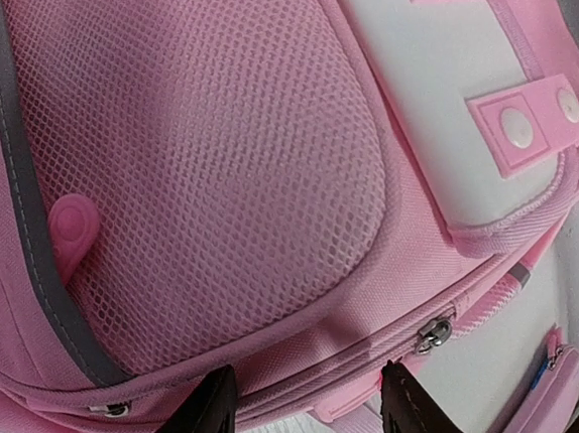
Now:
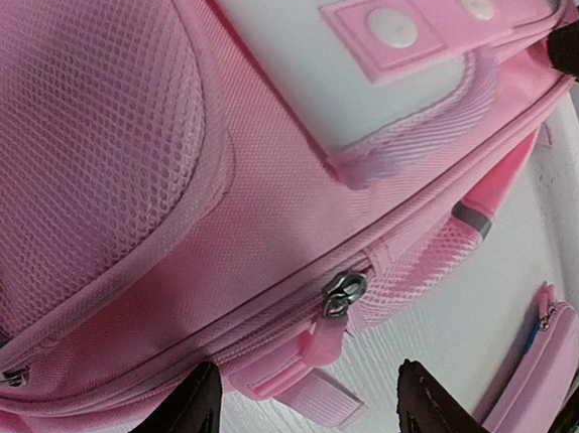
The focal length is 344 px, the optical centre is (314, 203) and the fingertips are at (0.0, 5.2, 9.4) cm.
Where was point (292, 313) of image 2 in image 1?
[391, 351]
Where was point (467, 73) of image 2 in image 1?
[559, 169]
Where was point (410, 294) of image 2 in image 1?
[461, 333]
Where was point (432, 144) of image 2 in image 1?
[532, 231]
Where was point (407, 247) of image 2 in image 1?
[478, 297]
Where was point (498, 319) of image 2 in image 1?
[512, 356]
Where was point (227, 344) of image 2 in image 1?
[338, 377]
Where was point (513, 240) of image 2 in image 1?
[534, 285]
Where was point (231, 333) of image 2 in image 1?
[341, 367]
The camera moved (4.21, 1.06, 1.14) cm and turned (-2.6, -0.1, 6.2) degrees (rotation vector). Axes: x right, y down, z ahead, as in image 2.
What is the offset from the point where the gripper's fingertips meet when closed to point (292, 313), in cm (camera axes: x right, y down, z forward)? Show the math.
Same point in image 1: (391, 351)
Lens distortion: too large to triangulate
Depth by eye ≈ 9.8 cm
Right of the camera ≈ -0.7 cm
Down from the camera ≈ 3.3 cm
Offset = (right, down, depth) − fingertips = (-0.7, 3.3, 9.8) − (0.0, 5.2, 9.4) = (-0.7, -1.9, 0.4) cm
Would the fingertips close on that exact spot? maybe
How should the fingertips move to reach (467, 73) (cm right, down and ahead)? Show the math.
Same point in image 1: (559, 169)
Lens distortion: too large to triangulate
Depth by eye ≈ 8.2 cm
Right of the camera ≈ 4.2 cm
Down from the camera ≈ -3.5 cm
Offset = (right, down, depth) − fingertips = (4.2, -3.5, 8.2) − (0.0, 5.2, 9.4) = (4.2, -8.7, -1.2) cm
Would the fingertips close on that exact spot? no
